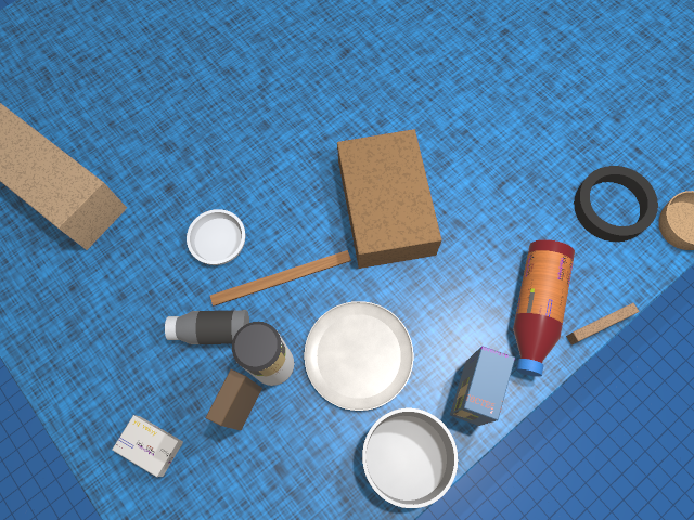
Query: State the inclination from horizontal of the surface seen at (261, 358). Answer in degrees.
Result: 1°
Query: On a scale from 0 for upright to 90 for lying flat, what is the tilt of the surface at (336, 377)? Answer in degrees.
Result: 90°
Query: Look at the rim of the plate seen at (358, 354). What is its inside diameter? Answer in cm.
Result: 13 cm
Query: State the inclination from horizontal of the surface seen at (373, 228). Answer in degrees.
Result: 0°
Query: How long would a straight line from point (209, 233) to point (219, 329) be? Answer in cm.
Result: 15 cm
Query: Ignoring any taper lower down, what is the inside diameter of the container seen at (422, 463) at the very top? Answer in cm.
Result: 10 cm
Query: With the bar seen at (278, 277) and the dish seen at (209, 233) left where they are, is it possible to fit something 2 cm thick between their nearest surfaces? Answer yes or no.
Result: yes
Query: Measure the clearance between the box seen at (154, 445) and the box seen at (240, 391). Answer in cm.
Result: 6 cm
